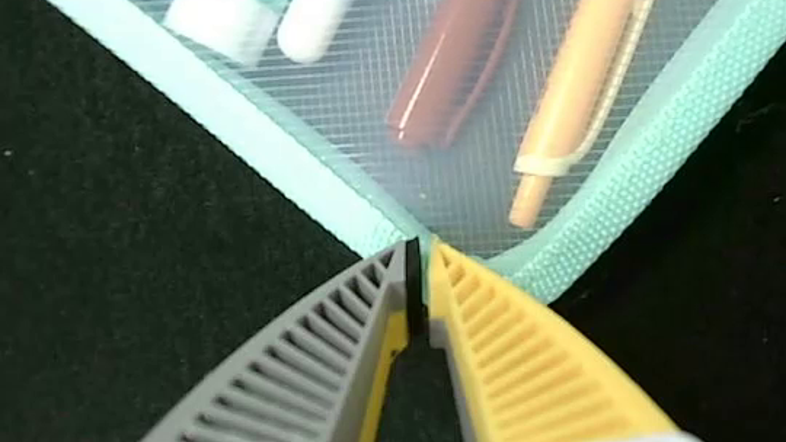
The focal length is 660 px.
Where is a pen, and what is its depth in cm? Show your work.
Pixel: (558, 128)
Edge pixels: (577, 8), (623, 25)
Size in pixels = √((623 - 577)² + (25 - 8)²) = 49 px
Actual size ≈ 1.1 cm
Depth = focal length × actual size / size in pixels = 660 × 1.1 / 49 = 14.8 cm
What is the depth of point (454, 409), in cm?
13.8
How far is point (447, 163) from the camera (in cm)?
14.4
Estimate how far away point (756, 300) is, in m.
0.136
